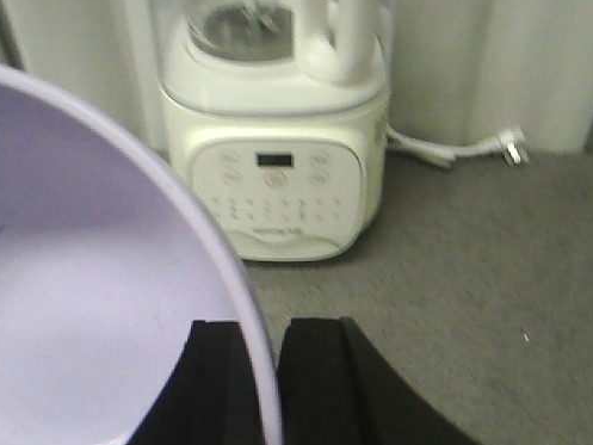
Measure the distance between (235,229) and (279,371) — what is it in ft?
1.400

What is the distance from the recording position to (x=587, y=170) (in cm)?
67.3

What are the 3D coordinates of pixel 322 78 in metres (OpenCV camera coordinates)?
(0.021, -0.115, 0.469)

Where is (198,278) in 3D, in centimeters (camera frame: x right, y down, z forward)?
(-2.1, 1.2, 13.0)

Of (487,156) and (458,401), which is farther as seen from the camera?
(487,156)

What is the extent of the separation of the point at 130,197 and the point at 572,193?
61.3 cm

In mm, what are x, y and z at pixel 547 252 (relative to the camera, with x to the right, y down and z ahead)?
(240, 28, 583)

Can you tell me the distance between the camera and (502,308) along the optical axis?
0.533 metres

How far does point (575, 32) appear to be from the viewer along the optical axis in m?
0.606

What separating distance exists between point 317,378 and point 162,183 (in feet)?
0.144

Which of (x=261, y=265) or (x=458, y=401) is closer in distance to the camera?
(x=458, y=401)

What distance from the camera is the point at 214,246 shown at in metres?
0.103

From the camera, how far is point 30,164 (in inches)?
5.10

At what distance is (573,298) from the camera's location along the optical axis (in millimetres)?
542

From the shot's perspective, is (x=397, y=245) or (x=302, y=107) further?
(x=397, y=245)

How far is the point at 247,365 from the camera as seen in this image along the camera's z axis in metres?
0.094

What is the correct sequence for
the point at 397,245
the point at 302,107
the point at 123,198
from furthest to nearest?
1. the point at 397,245
2. the point at 302,107
3. the point at 123,198

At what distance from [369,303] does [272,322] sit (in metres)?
0.089

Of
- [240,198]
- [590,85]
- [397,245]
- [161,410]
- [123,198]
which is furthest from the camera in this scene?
[590,85]

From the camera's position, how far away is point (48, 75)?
0.623 metres

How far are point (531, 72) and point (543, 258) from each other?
0.673ft

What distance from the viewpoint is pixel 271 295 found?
542 mm
